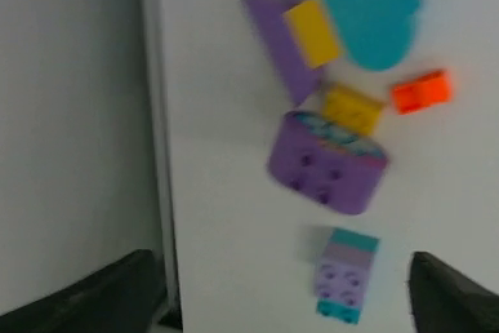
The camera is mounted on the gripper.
Question: What's the actual width across the yellow brick near (315, 36)? [centimetres] Reply in plain English.
Answer: Width-wise, the yellow brick near (315, 36) comes in at 1.9 centimeters.

Question: how long the yellow brick near (315, 36) in real life
[centimetres] Reply in plain English.
Answer: The longest visible dimension of the yellow brick near (315, 36) is 3.1 centimeters.

